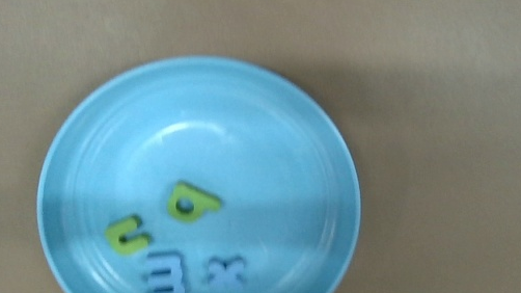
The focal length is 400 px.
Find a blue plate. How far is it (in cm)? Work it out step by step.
Position in the image: (197, 114)
Edges: (36, 207), (360, 207)
Size in the image = 360 - 36 = 324 px
Actual size ≈ 19.7 cm
Distance = focal length * actual size / size in the image = 400 * 19.7 / 324 = 24.3 cm
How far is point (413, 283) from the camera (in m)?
0.308
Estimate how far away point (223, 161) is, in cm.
26.4
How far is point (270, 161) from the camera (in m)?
0.267
